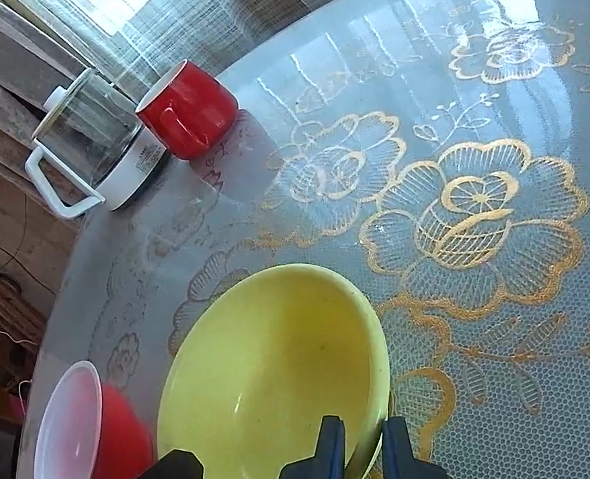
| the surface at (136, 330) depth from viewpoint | 32.8 centimeters |
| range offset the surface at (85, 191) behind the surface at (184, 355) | 29.6 centimeters |
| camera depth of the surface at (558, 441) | 10.7 centimeters |
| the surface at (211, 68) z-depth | 87.1 centimeters |
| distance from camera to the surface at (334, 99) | 33.8 centimeters |
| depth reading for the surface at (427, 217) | 20.3 centimeters |
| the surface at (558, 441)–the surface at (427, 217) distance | 12.6 centimeters |
